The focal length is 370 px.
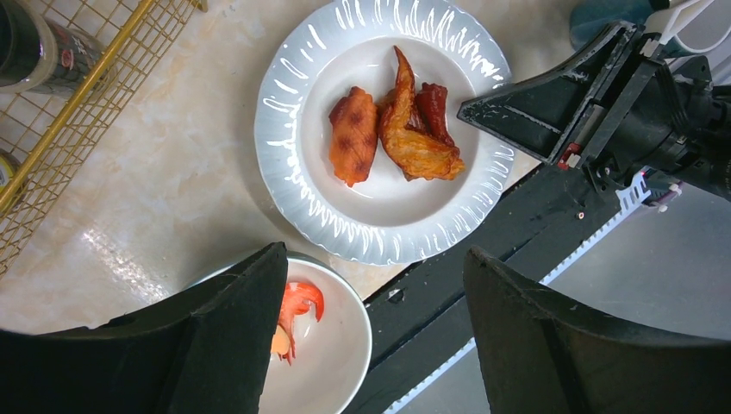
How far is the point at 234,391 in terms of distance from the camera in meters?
0.097

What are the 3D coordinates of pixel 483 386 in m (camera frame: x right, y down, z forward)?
(0.128, 0.207, 0.427)

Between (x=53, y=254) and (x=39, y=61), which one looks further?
(x=53, y=254)

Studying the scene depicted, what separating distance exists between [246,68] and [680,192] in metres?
0.526

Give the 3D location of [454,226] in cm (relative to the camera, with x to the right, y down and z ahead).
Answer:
(7.1, 1.7, 32.0)

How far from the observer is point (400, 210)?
0.321 m

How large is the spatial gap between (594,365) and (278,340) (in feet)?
0.915

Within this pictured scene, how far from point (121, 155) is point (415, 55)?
23.2cm

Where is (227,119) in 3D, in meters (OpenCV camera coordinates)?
(-0.111, -0.067, 0.286)

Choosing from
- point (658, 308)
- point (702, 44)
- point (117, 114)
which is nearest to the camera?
point (117, 114)

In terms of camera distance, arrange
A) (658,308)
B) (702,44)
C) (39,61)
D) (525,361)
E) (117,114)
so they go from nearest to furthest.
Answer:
(525,361), (39,61), (117,114), (702,44), (658,308)

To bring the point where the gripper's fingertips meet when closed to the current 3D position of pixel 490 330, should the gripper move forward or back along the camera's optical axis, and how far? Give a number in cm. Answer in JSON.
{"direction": "back", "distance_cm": 3.5}

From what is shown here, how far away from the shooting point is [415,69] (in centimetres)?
30.0

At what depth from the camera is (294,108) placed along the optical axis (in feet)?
0.888

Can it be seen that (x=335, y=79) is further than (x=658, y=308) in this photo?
No

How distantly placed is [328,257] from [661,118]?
27.0 cm

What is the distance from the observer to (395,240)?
1.024 feet

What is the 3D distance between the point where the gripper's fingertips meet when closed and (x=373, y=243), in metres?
0.159

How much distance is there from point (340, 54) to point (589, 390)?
260 mm

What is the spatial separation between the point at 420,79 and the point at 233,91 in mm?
148

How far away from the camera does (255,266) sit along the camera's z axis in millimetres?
117

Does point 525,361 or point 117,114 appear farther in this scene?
point 117,114

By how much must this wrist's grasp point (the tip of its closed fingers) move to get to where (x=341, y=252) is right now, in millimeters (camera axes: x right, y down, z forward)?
(-24, 17, 152)

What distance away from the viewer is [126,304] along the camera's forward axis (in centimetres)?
28.9

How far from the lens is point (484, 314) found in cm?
12.1

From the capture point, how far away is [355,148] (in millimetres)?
289

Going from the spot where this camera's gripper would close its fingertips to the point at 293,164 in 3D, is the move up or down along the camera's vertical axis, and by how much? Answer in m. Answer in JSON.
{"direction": "up", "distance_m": 0.051}
